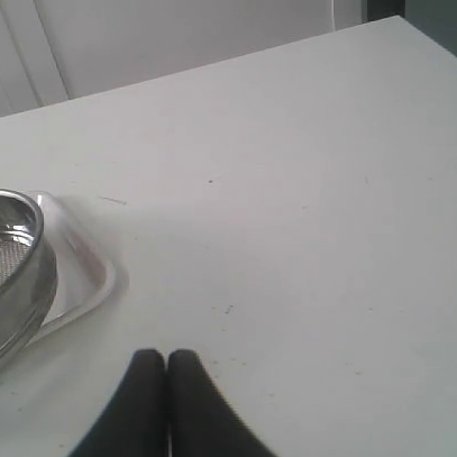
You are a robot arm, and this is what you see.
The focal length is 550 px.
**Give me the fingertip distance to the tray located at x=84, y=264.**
Approximately 30 cm.

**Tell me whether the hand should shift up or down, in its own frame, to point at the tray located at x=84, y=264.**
Down.

